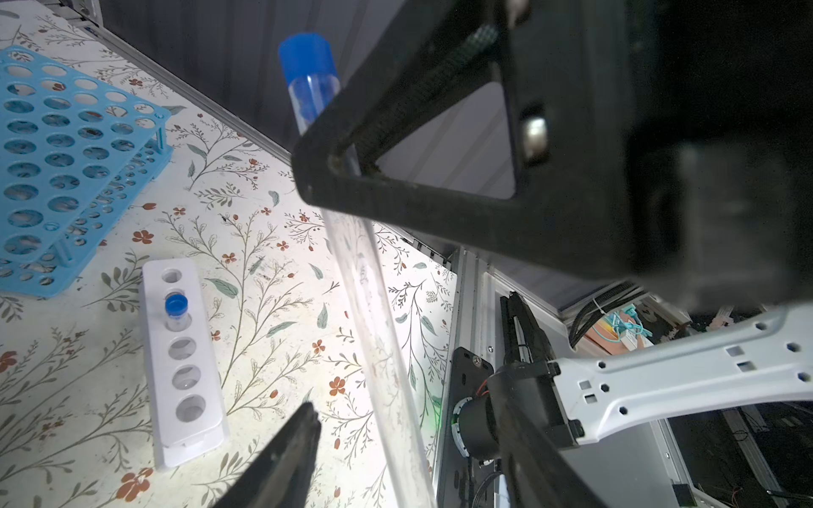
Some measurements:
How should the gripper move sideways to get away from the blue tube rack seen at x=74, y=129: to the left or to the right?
right
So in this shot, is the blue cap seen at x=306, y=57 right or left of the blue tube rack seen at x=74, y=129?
right
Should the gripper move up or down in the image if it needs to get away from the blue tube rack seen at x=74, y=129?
down
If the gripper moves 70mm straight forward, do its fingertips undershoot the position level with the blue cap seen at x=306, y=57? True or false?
false
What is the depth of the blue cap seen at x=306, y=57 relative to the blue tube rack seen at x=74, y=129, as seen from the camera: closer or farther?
closer
